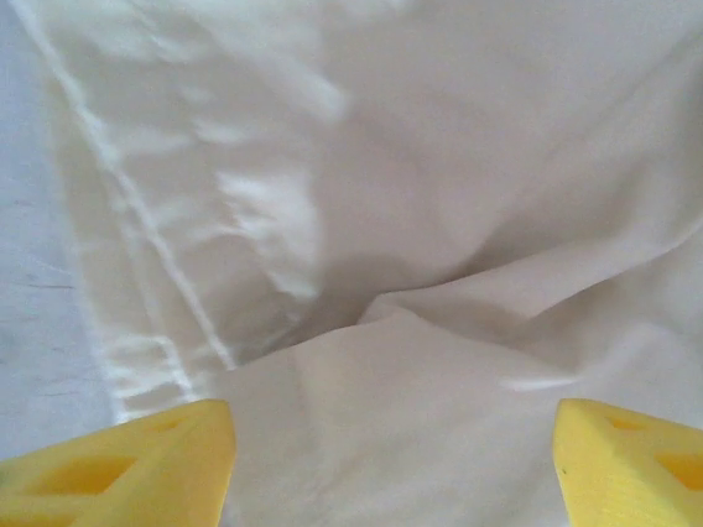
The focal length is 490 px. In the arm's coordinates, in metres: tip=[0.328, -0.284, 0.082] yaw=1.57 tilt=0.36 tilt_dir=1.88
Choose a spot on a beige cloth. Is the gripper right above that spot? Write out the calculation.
Beige cloth: pixel (409, 191)
Where the gripper would land: (322, 293)
Offset right in the image ≈ 0.027 m
Offset up in the image ≈ 0.029 m
Image right, in the arm's axes = (cos(yaw), sin(yaw)) = (cos(1.57), sin(1.57)) = (0.001, 1.000)
Image up, in the arm's axes = (-sin(yaw), cos(yaw)) = (-1.000, 0.001)
Move = offset right · image right + offset up · image up = 0.027 · (0.001, 1.000) + 0.029 · (-1.000, 0.001) = (-0.029, 0.027) m
New position = tip + move = (0.328, -0.284) + (-0.029, 0.027) = (0.299, -0.257) m
Distance to move = √((-0.029)² + 0.027²) = 0.040 m
Lined up (within 0.02 m)? 0.040 ≥ 0.02, so no
